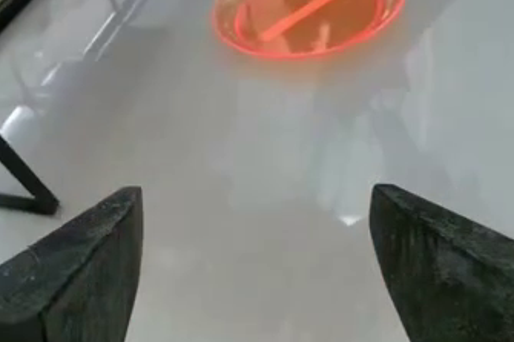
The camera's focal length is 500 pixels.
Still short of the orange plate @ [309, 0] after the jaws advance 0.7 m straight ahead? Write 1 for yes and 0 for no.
0

